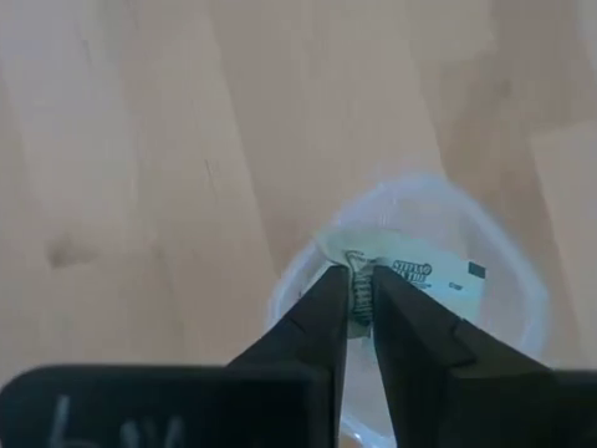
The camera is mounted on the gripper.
The estimated depth of the spot at pixel column 440, row 177 from the camera is eight inches.
Relative to the camera, the spot at pixel column 463, row 186 sits at a depth of eight inches.
The spot at pixel column 382, row 74 sits eight inches from the camera.
The range from the camera to the spot at pixel column 536, row 35 is eight inches.
The actual distance between the spot at pixel column 463, row 186 and the spot at pixel column 382, row 74 is close to three inches.
